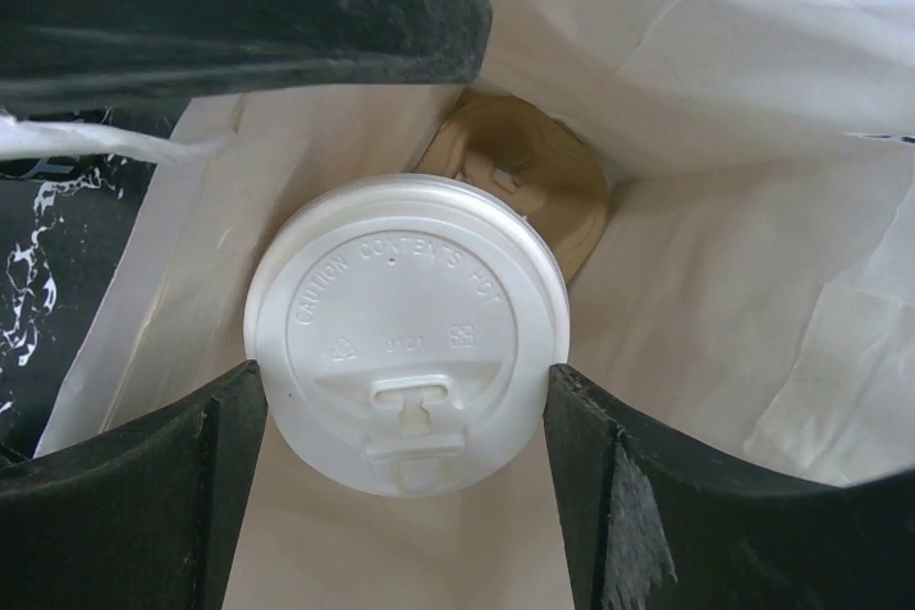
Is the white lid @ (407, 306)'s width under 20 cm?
yes
